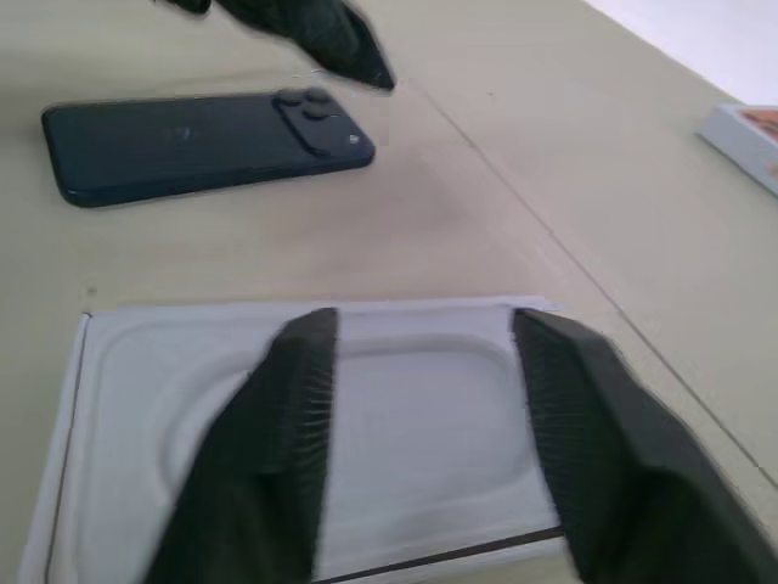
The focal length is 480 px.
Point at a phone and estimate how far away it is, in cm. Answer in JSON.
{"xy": [300, 139], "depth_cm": 26.3}
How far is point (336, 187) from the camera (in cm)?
25.7
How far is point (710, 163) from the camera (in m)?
0.39
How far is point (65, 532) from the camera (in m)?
0.11
